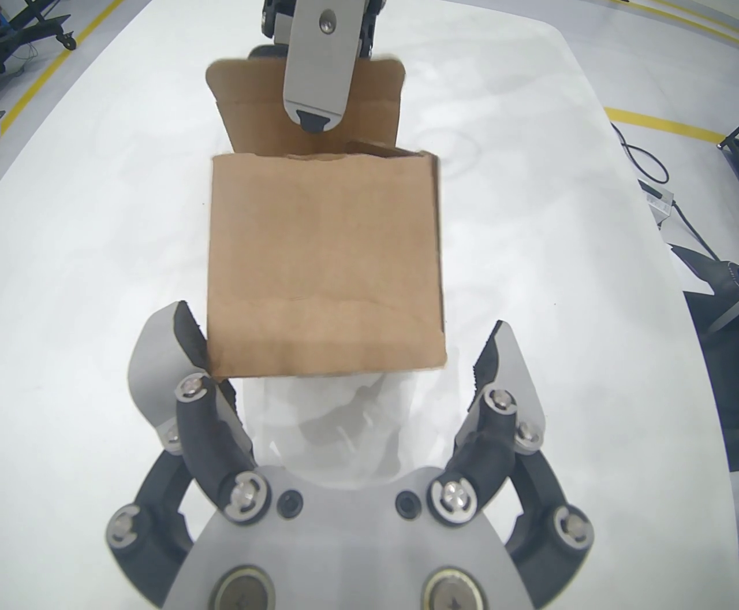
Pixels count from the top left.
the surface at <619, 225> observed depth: 22.4 centimetres.
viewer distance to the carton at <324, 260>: 9.9 centimetres.
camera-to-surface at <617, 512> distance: 14.2 centimetres.
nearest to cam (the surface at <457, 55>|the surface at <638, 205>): The surface at <638, 205>.
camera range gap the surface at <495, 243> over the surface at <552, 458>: 5.6 centimetres.
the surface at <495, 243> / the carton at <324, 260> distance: 16.6 centimetres.
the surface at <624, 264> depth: 20.9 centimetres.
